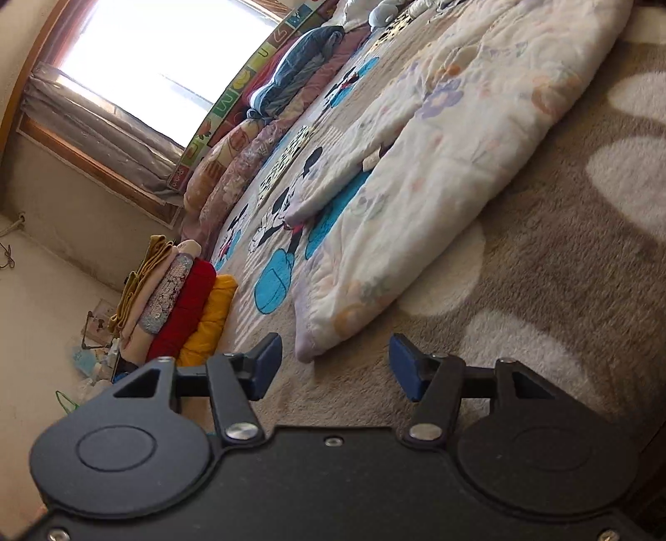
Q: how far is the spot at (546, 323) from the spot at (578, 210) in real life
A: ~5.3 centimeters
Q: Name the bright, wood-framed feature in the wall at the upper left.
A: a window
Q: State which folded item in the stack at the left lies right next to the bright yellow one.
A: the red one
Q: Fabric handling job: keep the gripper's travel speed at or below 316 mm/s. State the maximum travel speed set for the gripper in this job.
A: 316 mm/s
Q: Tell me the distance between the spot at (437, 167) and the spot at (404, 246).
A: ~5.7 centimeters
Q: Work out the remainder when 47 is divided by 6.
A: 5
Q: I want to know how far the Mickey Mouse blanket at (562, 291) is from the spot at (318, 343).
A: ~14.5 centimeters
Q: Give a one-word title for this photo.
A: Bedding
